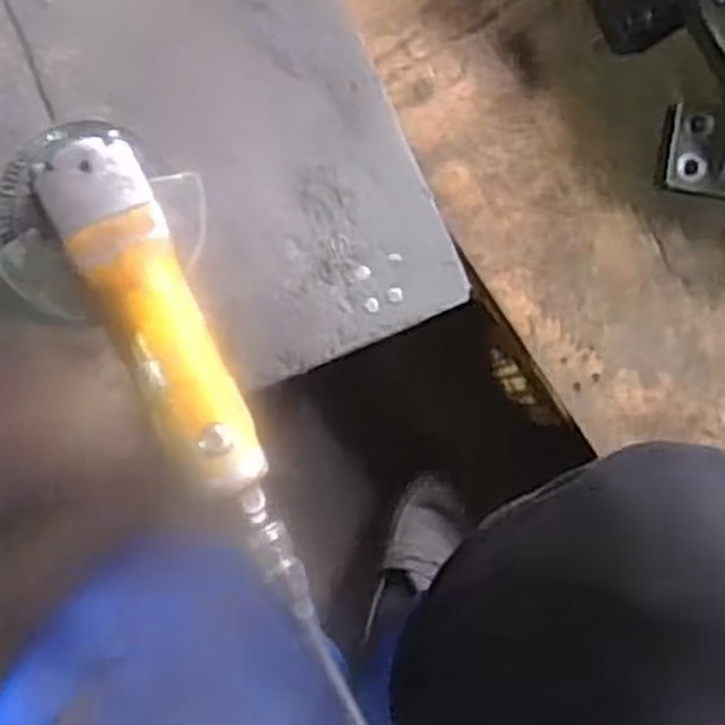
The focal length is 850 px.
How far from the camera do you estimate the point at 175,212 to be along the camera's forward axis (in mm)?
420

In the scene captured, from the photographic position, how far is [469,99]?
2.213 ft

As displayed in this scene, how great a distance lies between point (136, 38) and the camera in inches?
17.77

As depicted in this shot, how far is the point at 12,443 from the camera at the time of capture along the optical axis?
1.369 feet

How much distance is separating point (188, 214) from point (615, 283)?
38.7 centimetres

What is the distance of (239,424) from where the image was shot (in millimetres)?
363

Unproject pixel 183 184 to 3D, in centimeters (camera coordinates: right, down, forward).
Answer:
(-9.3, -9.0, 41.9)

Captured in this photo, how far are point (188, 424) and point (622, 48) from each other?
20.01 inches

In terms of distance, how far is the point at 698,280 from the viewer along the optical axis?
2.327ft

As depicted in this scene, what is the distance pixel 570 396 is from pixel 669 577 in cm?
32.5

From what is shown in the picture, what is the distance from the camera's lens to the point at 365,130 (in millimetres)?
471

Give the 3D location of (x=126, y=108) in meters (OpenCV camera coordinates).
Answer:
(-0.131, -0.138, 0.449)

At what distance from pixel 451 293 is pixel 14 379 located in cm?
24.0

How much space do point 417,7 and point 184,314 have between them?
16.47 inches

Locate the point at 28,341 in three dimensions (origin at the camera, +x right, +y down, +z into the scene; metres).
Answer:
(-0.175, -0.011, 0.422)

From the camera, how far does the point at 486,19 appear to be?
0.687 meters

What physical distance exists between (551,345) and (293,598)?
14.70 inches

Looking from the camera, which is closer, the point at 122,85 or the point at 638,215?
the point at 122,85

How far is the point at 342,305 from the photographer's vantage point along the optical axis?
1.521 ft
